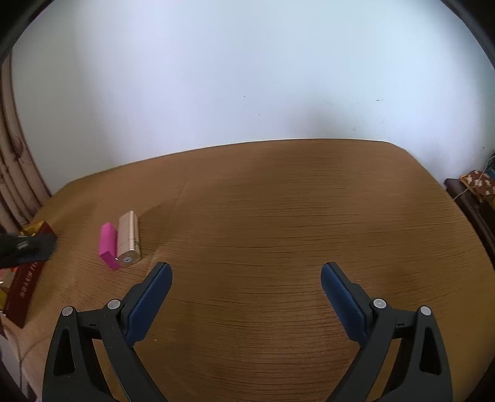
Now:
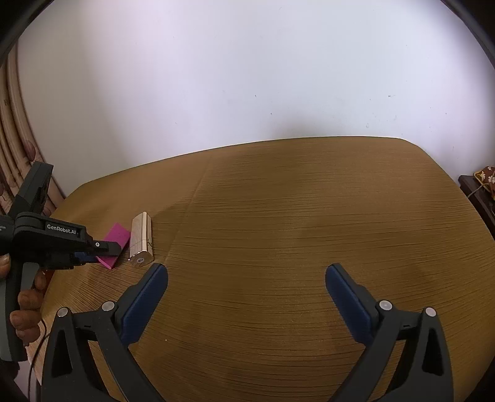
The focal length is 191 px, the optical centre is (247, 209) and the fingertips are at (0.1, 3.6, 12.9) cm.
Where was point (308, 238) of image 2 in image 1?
[293, 237]
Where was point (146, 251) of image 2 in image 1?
[133, 251]
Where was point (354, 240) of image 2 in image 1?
[342, 240]
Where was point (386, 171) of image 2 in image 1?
[374, 173]
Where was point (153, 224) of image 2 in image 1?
[140, 223]
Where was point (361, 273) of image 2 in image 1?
[347, 271]
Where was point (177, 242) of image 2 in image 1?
[164, 241]
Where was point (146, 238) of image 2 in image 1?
[133, 237]
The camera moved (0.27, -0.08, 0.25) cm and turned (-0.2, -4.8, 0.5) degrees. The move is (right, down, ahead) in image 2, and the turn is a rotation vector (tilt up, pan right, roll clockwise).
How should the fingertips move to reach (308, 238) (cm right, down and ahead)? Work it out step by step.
Same point in image 1: (293, 237)
Lens distortion: small
Corrected for the turn = (293, 237) rotated by (0.2, 4.8, -0.5) degrees = (311, 237)
Disparity in x = 311 − 308 = 3 px, too small to triangulate
Depth by eye ≈ 17.2 cm
Right of the camera ≈ 5.7 cm
Down from the camera ≈ 2.7 cm
From the fingertips = (right, down, depth) − fingertips = (5.7, 2.7, 17.2) − (0.1, 3.6, 12.9) = (5.6, -0.9, 4.3) cm
Between the fingers? no
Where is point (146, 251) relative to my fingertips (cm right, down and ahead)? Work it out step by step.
Same point in image 1: (133, 251)
Lens distortion: too large to triangulate
Depth by eye ≈ 19.1 cm
Right of the camera ≈ -11.5 cm
Down from the camera ≈ 4.8 cm
From the fingertips = (right, down, depth) − fingertips = (-11.5, 4.8, 19.1) − (0.1, 3.6, 12.9) = (-11.6, 1.2, 6.2) cm
Between the fingers? no
